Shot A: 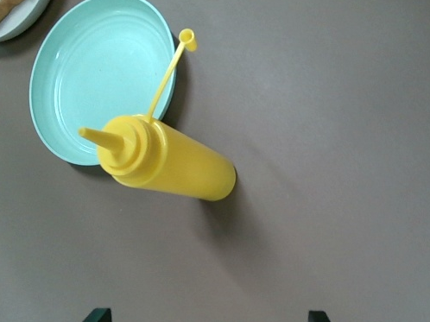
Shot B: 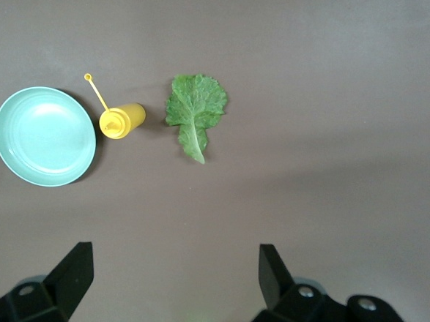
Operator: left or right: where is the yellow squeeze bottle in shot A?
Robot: left
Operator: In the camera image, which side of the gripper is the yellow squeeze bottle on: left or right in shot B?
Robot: left
